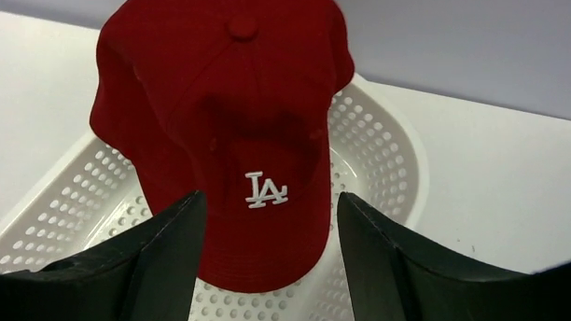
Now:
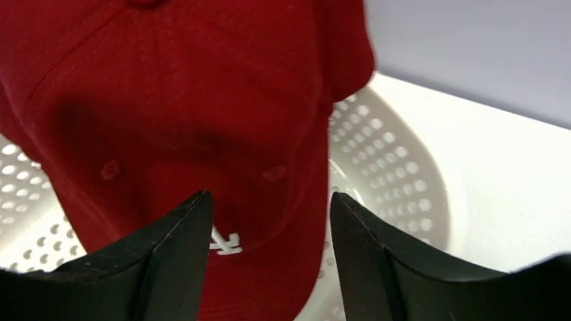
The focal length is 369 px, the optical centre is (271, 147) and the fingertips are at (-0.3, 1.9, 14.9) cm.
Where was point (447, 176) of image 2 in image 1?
[415, 150]
